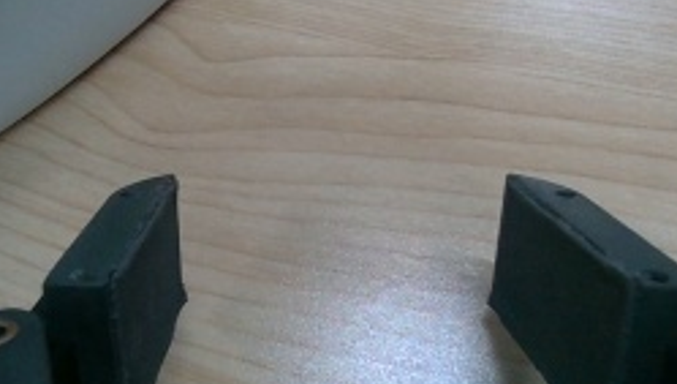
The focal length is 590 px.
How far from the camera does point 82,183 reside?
13.4 centimetres

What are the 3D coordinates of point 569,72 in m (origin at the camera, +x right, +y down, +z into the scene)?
(0.054, -0.028, 0.144)

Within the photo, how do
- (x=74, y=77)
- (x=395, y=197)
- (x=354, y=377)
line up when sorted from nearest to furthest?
(x=354, y=377) < (x=395, y=197) < (x=74, y=77)

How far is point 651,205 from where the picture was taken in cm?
12.5

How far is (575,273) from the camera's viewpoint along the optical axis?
77mm

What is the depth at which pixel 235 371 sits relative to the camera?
0.110 m

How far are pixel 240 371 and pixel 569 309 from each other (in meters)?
0.060

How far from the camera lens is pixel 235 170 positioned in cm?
13.4

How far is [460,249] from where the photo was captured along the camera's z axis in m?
0.122

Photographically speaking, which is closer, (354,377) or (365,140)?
(354,377)

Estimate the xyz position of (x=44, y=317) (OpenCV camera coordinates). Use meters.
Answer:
(-0.034, 0.014, 0.065)

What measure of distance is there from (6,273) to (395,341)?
3.29 inches

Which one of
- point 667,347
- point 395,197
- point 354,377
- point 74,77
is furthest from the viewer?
point 74,77

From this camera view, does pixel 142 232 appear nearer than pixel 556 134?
Yes

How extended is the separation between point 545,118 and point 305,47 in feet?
0.200

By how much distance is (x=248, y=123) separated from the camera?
0.464 ft

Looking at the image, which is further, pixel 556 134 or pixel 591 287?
pixel 556 134

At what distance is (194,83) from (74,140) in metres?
0.033

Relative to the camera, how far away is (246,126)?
0.141 m

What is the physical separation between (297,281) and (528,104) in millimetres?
68

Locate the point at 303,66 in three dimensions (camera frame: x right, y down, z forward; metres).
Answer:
(-0.009, -0.032, 0.150)

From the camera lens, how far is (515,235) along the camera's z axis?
9.1 cm

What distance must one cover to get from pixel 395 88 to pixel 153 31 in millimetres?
69
